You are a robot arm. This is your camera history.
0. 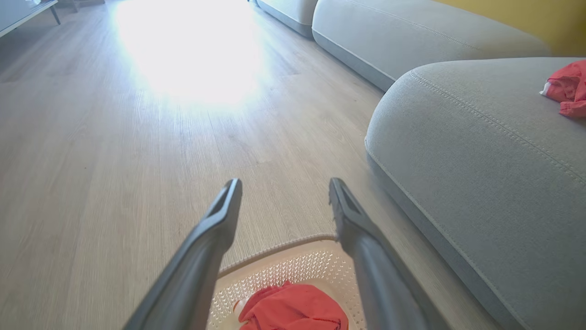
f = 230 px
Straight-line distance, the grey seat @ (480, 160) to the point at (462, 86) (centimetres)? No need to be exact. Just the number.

15

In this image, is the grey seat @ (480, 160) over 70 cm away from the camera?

no

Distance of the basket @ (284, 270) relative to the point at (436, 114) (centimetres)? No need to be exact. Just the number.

41

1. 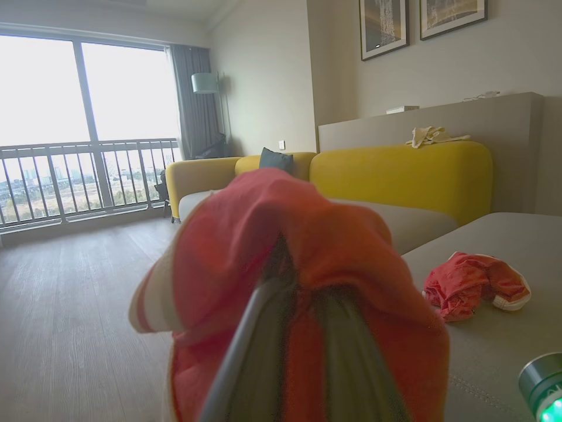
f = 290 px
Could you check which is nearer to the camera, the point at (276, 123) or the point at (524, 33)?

point at (524, 33)

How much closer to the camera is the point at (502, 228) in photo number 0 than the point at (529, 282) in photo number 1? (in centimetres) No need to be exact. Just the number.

20

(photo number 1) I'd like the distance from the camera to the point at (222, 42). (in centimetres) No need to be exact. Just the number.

333

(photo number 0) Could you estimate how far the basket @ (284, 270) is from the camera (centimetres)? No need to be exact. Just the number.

41

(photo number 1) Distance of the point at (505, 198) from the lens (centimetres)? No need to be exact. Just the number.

128

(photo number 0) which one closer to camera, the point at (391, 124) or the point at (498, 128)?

point at (498, 128)

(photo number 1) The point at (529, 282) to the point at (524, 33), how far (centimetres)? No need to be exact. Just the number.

153

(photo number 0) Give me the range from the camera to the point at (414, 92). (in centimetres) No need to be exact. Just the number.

47

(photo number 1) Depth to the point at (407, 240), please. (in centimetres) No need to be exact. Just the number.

101

